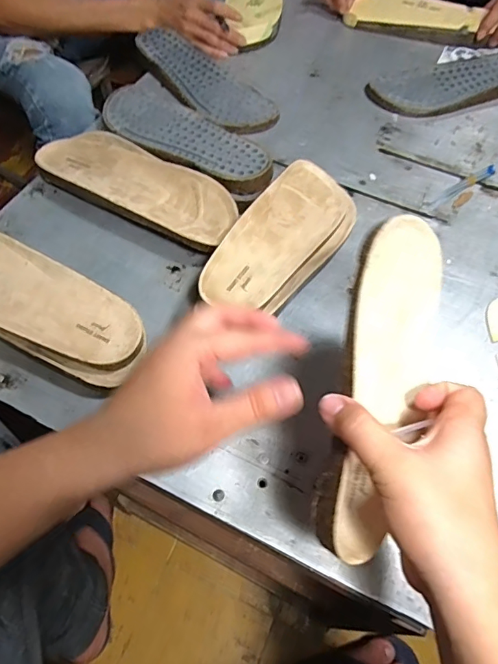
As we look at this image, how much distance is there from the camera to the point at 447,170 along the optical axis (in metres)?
0.667

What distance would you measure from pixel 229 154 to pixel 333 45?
384 mm

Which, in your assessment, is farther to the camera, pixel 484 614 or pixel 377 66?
pixel 377 66

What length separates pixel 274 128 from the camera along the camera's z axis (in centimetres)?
70.3

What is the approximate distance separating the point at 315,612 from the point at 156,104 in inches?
33.00

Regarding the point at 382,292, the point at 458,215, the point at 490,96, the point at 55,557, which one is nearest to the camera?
the point at 382,292

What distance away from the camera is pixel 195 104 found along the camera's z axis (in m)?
0.710

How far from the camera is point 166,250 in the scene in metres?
0.579

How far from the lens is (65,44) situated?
0.972 m

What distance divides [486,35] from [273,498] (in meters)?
0.840

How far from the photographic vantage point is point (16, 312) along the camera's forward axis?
48.6cm

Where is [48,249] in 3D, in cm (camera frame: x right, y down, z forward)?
(-24.5, -10.1, 57.9)

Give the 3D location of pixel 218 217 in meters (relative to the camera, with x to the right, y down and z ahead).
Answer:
(-0.037, -0.140, 0.577)

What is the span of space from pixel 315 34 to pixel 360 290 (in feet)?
2.334

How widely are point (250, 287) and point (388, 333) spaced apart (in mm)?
178

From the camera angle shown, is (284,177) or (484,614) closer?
(484,614)

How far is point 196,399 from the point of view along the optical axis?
0.321 meters

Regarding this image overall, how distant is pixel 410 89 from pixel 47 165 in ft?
1.812

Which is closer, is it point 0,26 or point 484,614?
point 484,614

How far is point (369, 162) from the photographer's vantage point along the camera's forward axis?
2.206 ft

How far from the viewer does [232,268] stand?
500 millimetres

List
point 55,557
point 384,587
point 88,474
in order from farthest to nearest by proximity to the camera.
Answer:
point 55,557 > point 384,587 > point 88,474

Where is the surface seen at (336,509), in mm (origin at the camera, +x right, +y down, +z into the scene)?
(58, 117, 311)
